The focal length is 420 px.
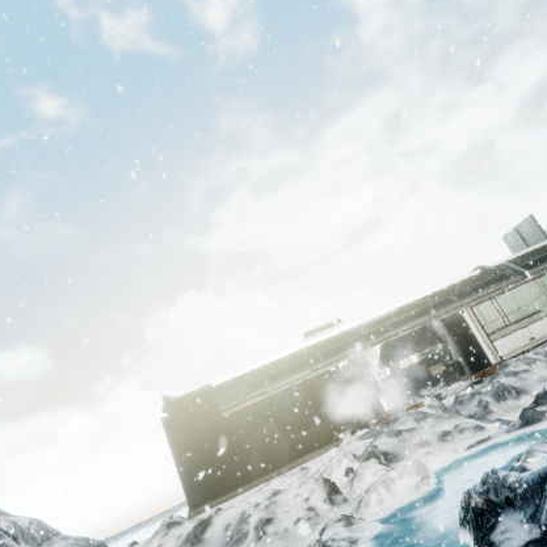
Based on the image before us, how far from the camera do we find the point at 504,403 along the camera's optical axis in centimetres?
1287

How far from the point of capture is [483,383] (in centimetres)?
1595

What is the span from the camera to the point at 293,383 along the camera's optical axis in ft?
58.3

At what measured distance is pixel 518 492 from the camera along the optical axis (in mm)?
5649

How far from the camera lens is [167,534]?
40.6 feet

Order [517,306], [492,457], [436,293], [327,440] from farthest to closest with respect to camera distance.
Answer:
1. [436,293]
2. [517,306]
3. [327,440]
4. [492,457]

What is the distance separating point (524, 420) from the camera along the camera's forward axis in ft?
35.6

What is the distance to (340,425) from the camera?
55.9ft

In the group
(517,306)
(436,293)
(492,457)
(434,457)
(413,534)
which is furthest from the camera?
(436,293)

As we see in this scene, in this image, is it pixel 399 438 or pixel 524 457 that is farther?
pixel 399 438

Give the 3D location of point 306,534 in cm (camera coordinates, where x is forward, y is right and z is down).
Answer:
(952, 76, 600)

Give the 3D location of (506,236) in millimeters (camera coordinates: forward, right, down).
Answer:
(30480, 17081, -2551)

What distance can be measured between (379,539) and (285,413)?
360 inches

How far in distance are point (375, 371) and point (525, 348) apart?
7038 millimetres

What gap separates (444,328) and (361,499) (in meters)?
10.5

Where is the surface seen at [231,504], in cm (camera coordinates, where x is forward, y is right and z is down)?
(1403, -139, 780)

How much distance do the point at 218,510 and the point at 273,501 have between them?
85.4 inches

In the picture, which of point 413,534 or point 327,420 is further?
point 327,420

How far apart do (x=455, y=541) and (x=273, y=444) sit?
10.4 m

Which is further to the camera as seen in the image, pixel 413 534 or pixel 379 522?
pixel 379 522

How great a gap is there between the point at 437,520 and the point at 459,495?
3.69ft

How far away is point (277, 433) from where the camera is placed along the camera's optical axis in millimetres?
16847

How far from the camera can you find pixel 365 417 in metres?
17.4
